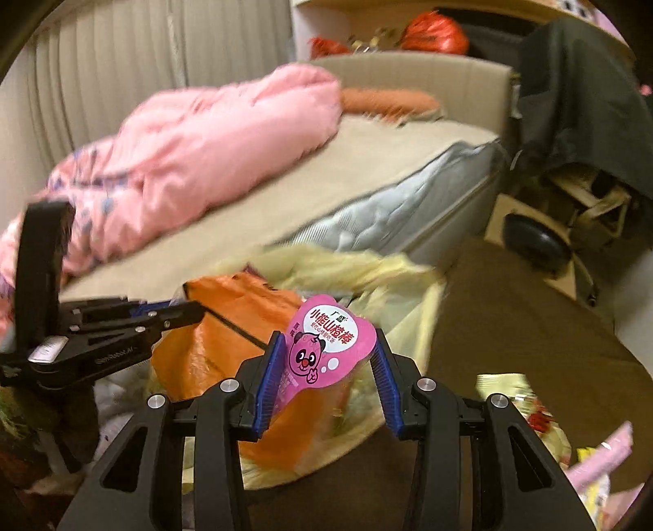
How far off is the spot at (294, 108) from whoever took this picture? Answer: Around 0.448 m
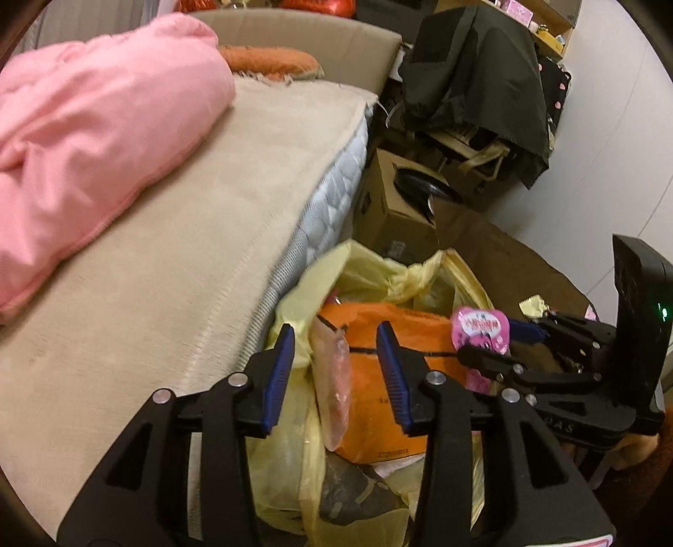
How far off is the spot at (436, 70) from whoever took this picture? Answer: Around 0.680 m
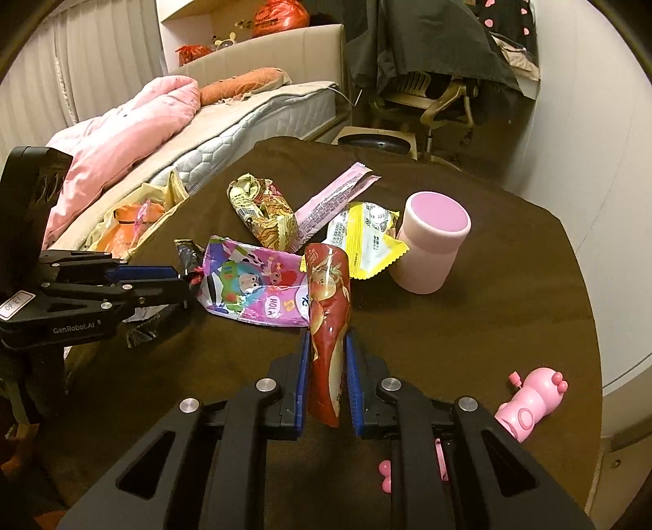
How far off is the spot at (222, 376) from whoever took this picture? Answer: Around 0.153 m
